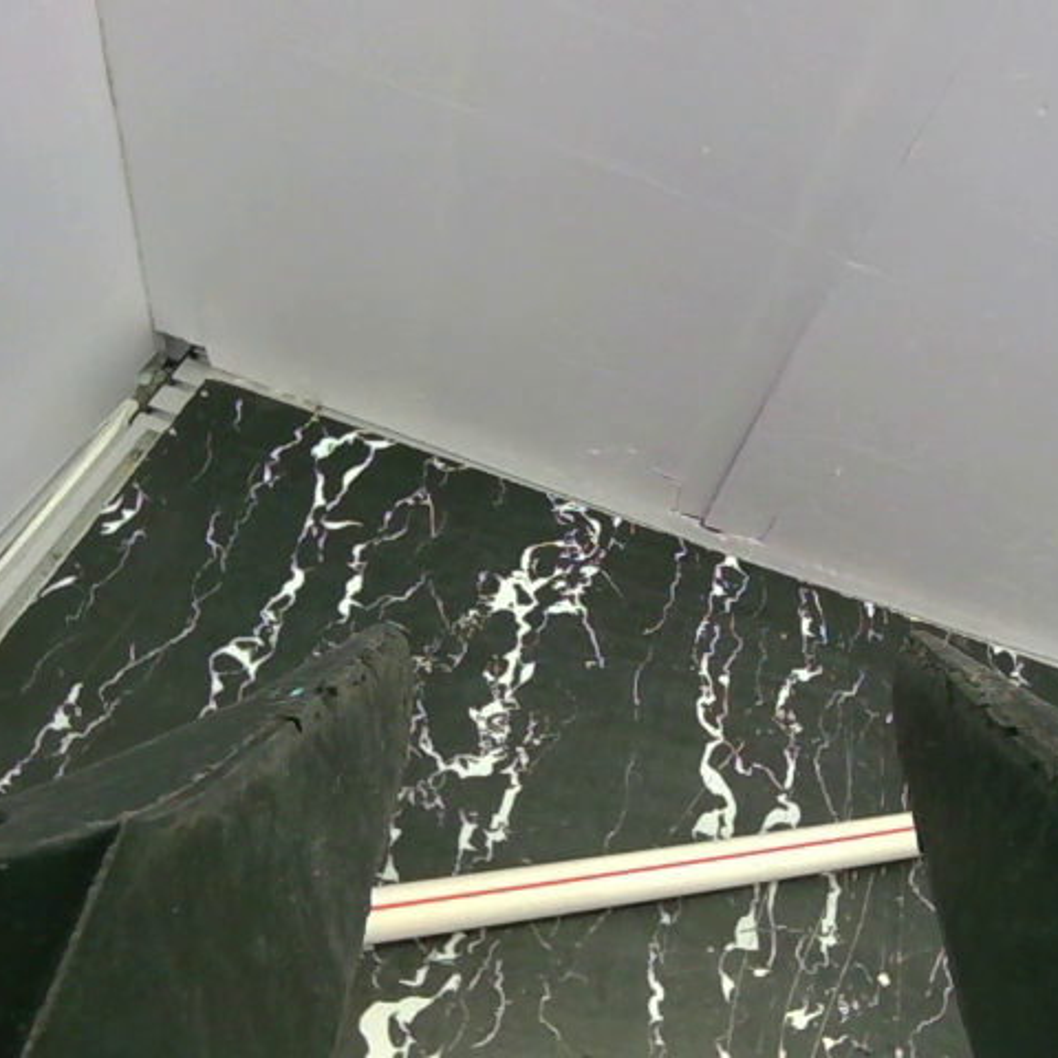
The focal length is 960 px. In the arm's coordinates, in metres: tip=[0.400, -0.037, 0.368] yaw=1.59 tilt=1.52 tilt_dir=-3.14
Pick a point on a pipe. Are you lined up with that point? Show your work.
Pipe: at (497, 898)
Spot straight below the gripper: (435, 1041)
Error right in the picture ≈ 0.019 m
Error up in the picture ≈ 0.060 m
Picture right, in the arm's axes = (cos(yaw), sin(yaw)) = (cos(1.59), sin(1.59)) = (-0.019, 1.000)
Picture up, in the arm's axes = (-sin(yaw), cos(yaw)) = (-1.000, -0.019)
Move = error right × picture right + error up × picture up = 0.019 × (-0.019, 1.000) + 0.060 × (-1.000, -0.019) = (-0.060, 0.018) m
Target = tip + move = (0.400, -0.037) + (-0.060, 0.018) = (0.340, -0.019) m
Length of the move = √((-0.060)² + 0.018²) = 0.063 m
Lined up (within 0.02 m)? 0.063 ≥ 0.02, so no
